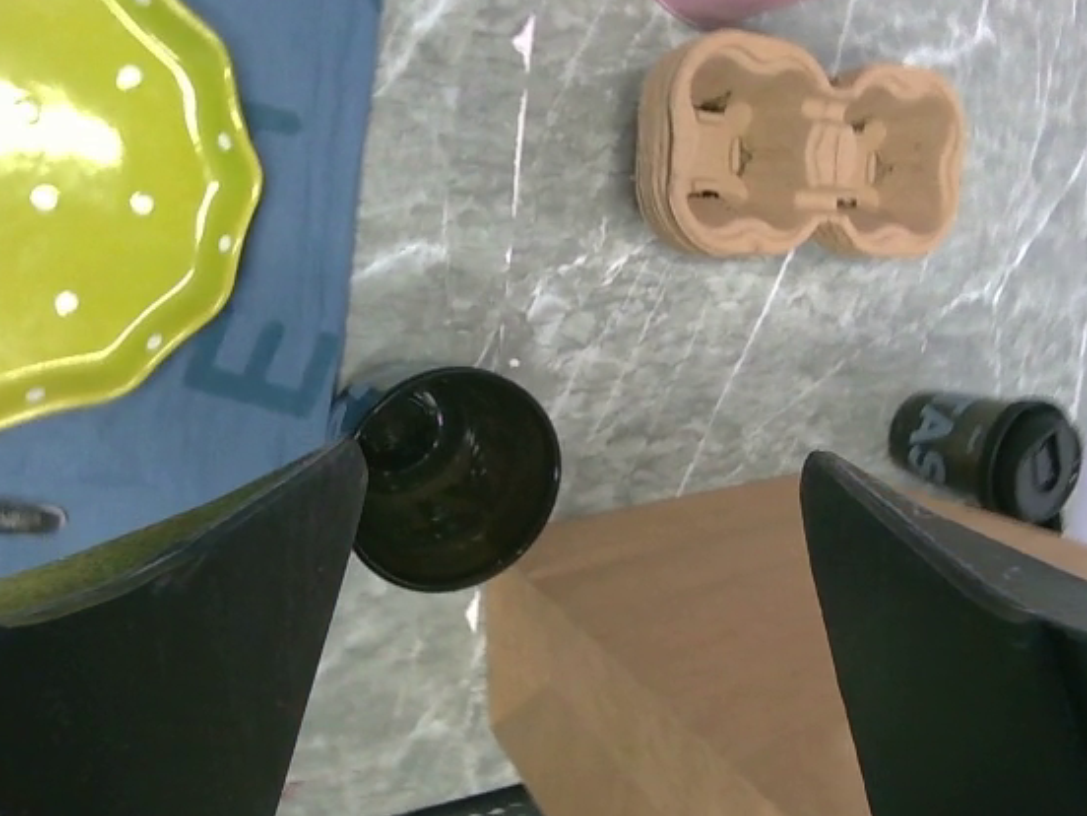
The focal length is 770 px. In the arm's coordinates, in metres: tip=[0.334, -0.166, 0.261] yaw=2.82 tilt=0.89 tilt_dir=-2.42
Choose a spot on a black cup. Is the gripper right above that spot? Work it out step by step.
Black cup: at (1009, 454)
Going straight down, the gripper lands at: (319, 339)
Gap right in the picture: about 0.391 m
Gap up in the picture: about -0.081 m
Picture right, in the arm's axes = (cos(yaw), sin(yaw)) = (cos(2.82), sin(2.82)) = (-0.949, 0.316)
Picture up, in the arm's axes = (-sin(yaw), cos(yaw)) = (-0.316, -0.949)
Move = gap right * picture right + gap up * picture up = 0.391 * (-0.949, 0.316) + (-0.081) * (-0.316, -0.949) = (-0.345, 0.200) m
Goal = tip + move = (0.334, -0.166) + (-0.345, 0.200) = (-0.011, 0.034) m
Distance to move = sqrt((-0.345)^2 + 0.200^2) = 0.399 m
Lined up (within 0.02 m)? 0.399 >= 0.02, so no
